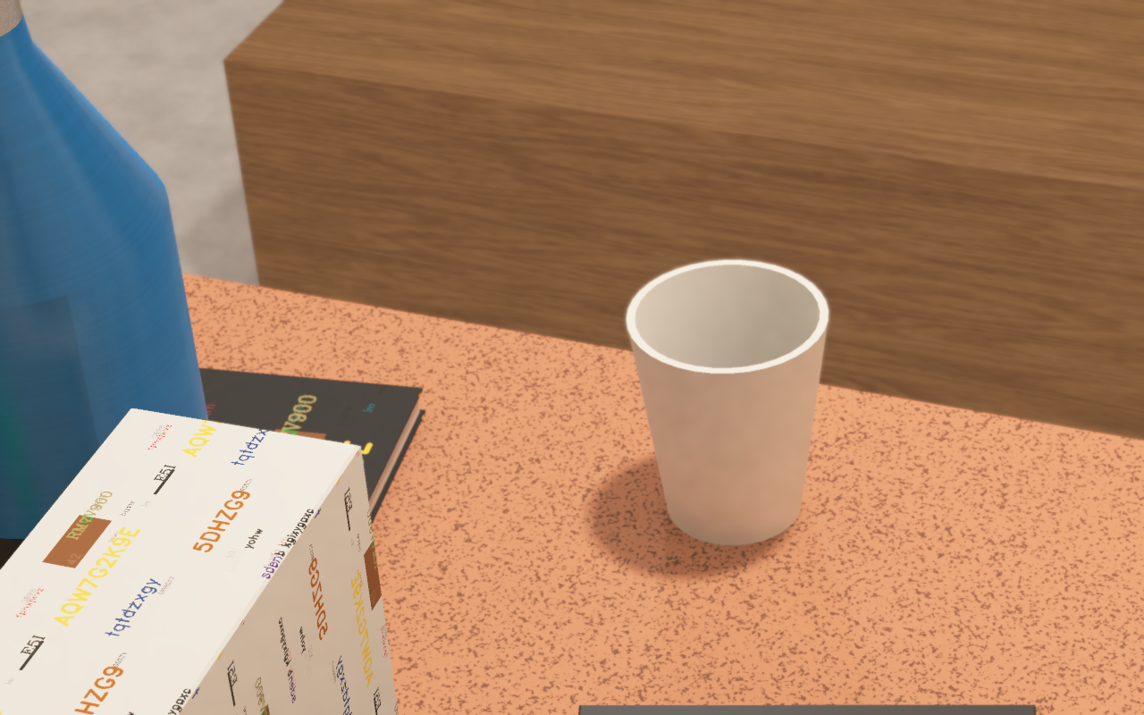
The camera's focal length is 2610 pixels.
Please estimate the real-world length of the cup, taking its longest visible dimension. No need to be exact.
About 0.10 m.
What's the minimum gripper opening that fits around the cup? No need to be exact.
About 0.06 m.
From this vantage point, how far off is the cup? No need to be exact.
About 0.91 m.
